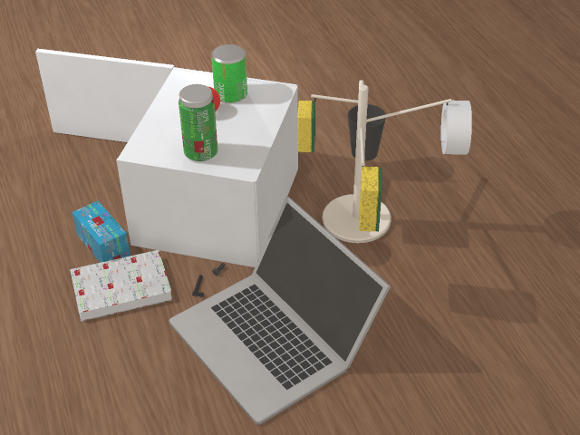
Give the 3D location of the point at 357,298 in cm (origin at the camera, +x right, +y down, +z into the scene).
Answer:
(12.9, 15.6, 181.7)

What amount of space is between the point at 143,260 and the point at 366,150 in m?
0.578

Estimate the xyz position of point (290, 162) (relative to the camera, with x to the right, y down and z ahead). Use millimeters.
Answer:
(1, -127, 2201)

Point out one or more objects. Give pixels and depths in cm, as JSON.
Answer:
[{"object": "cup", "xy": [372, 130], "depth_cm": 216.3}, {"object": "laptop", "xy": [285, 317], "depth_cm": 193.5}]

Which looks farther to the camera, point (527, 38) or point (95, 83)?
point (527, 38)

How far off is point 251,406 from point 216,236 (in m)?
0.411

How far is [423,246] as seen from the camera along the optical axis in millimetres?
2104

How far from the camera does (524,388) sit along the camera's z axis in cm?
181.5

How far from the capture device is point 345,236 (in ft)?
6.915

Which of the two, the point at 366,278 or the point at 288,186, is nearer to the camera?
the point at 366,278

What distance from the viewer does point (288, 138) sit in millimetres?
2136

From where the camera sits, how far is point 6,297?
2.000 meters

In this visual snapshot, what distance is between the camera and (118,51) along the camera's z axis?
2.700 metres

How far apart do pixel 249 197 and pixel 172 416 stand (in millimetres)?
461

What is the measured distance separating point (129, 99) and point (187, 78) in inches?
7.84

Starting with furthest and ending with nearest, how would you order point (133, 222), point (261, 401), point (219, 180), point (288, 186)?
point (288, 186), point (133, 222), point (219, 180), point (261, 401)

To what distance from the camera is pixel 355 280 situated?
5.969ft

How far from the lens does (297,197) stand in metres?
2.229
